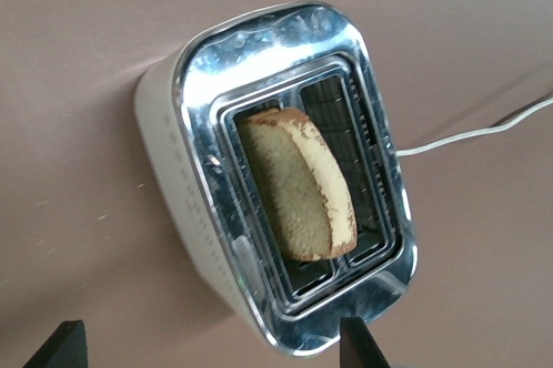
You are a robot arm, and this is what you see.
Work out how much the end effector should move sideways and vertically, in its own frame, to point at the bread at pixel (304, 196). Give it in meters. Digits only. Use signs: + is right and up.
(0.051, 0.031)
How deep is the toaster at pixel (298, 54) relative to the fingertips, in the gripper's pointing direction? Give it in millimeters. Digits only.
140
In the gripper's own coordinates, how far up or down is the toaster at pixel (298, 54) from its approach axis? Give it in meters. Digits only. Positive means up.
0.122
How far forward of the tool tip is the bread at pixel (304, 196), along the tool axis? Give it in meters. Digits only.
0.108
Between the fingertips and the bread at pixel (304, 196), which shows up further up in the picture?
the bread at pixel (304, 196)
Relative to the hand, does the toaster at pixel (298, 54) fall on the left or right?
right
